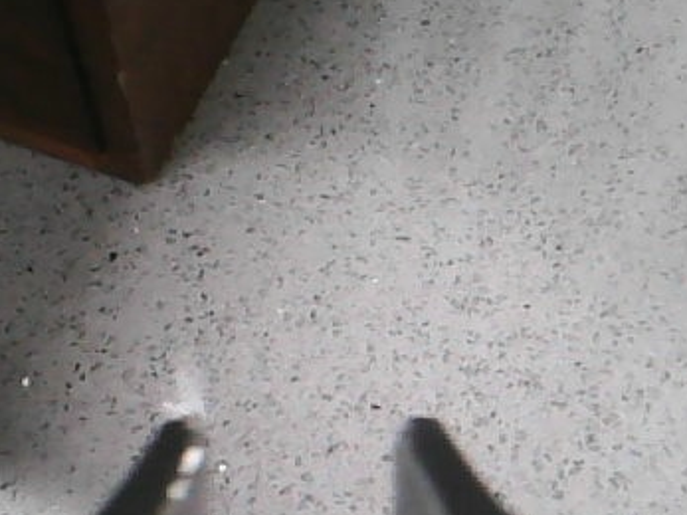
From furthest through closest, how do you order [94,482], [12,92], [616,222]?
[616,222] → [12,92] → [94,482]

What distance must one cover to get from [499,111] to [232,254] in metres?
0.102

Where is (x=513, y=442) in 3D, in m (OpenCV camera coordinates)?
(0.046, 0.050, 0.267)

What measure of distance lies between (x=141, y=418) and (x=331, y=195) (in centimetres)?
9.0

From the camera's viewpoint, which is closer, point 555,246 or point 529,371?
point 529,371

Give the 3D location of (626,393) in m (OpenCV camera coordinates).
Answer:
(0.079, 0.038, 0.275)

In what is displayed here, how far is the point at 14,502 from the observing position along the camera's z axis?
0.840 ft

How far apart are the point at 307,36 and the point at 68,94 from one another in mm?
98

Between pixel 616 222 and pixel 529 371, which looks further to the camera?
pixel 616 222

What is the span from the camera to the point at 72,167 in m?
0.307

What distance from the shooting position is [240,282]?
28.8cm

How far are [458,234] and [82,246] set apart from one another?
115 mm

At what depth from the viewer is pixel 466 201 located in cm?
30.5

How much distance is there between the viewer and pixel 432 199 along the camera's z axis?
0.305m

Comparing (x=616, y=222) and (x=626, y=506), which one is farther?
(x=616, y=222)

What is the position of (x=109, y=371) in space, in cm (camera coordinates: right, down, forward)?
(-6.6, 3.2, 27.4)

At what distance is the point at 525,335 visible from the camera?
28.3cm

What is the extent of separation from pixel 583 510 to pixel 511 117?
0.129 meters

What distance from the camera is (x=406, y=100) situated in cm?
32.4

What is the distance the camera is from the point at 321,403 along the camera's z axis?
27.1cm

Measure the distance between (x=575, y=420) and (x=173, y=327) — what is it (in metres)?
0.116

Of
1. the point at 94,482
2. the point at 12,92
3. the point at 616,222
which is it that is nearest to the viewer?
the point at 94,482

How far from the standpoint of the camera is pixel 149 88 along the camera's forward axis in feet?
0.901
